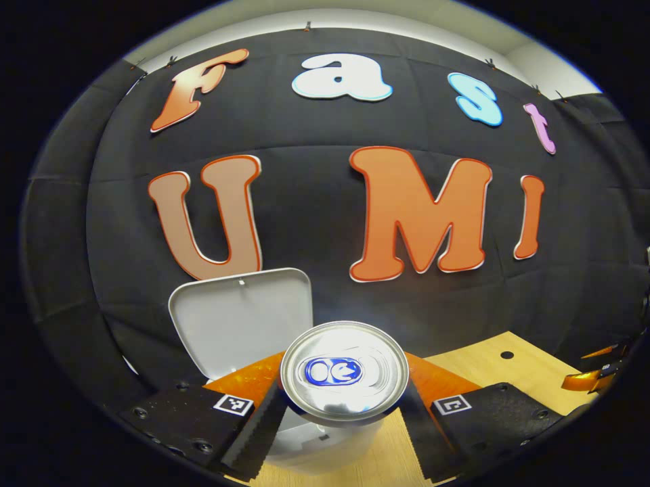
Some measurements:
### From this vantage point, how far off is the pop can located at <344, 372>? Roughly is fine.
4 inches

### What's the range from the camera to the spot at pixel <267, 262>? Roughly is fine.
18 inches

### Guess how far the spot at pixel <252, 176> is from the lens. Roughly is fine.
15 inches

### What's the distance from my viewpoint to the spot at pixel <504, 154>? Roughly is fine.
16 inches

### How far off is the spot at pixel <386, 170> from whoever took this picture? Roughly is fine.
16 inches

